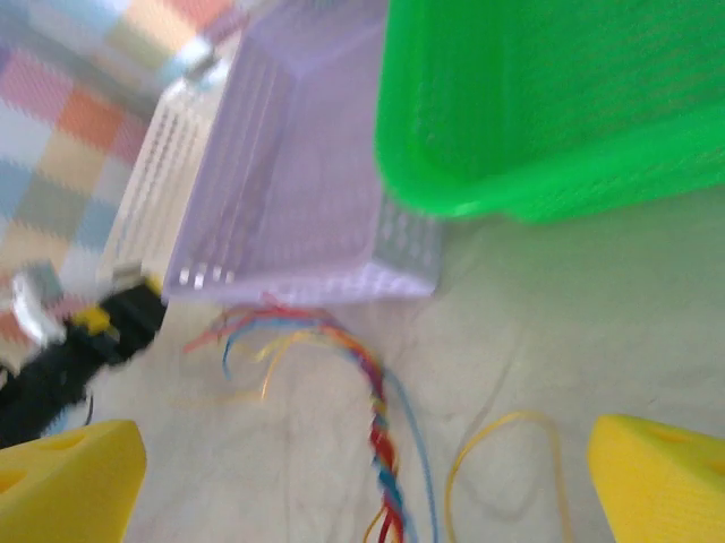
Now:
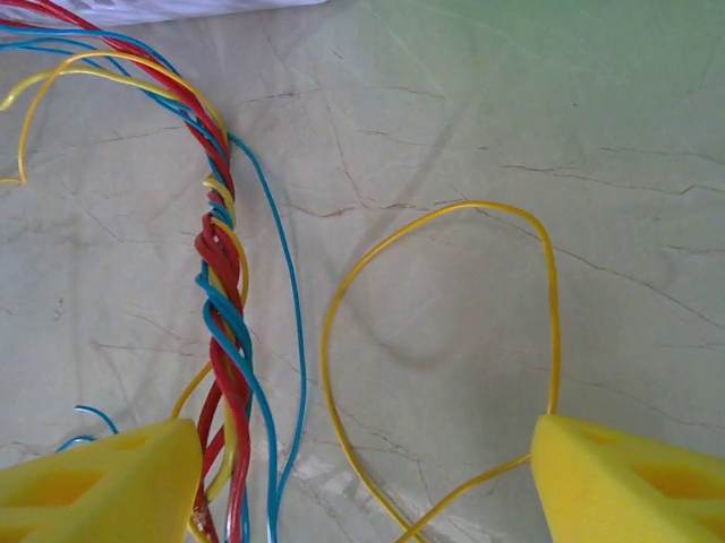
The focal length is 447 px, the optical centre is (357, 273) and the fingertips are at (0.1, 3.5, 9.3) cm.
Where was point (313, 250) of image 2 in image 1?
[436, 440]
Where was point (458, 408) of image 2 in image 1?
out of view
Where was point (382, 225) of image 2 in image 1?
[476, 424]
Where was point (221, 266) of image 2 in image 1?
[385, 455]
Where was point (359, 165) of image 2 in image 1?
[459, 386]
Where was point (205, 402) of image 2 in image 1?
[379, 536]
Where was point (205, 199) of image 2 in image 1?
[369, 409]
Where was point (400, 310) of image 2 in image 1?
[492, 480]
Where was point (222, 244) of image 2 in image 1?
[383, 438]
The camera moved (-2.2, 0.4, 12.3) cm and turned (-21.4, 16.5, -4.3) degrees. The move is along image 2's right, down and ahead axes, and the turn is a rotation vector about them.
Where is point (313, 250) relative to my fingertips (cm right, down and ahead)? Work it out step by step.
Same point in image 1: (436, 440)
Lens distortion: small
Corrected for the turn = (436, 440) rotated by (21.4, -16.5, 4.3) degrees = (298, 265)
Parallax in x = 298 - 313 = -15 px
Pixels from centre = 298 - 357 = -59 px
Depth = (focal length × move right - pixels from centre × move ahead) / parallax = (447 × (-2.2) - (-59) × 12.3) / (-15) = (-983.4 - (-725.7)) / (-15) = -257.7 / (-15) = 17.2 cm
Right of the camera = (x - centre x) × depth / focal length = (313 - 357) × 17.2 / 447 = -1.7 cm
Down from the camera = (y - centre y) × depth / focal length = (250 - 273) × 17.2 / 447 = -0.9 cm
Offset = (right, down, depth) - fingertips = (-1.7, -0.9, 17.2) - (0.1, 3.5, 9.3) = (-1.8, -4.4, 7.9) cm
Is that point where the fingertips would close? no
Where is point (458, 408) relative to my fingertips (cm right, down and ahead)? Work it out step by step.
Same point in image 1: out of view, so can't triangulate
Depth by eye ≈ 14.0 cm
Right of the camera = (x - centre x) × depth / focal length = (458 - 357) × 14.0 / 447 = 3.2 cm
Down from the camera = (y - centre y) × depth / focal length = (408 - 273) × 14.0 / 447 = 4.2 cm
Offset = (right, down, depth) - fingertips = (3.2, 4.2, 14.0) - (0.1, 3.5, 9.3) = (3.1, 0.7, 4.7) cm
Is that point where the fingertips would close? no
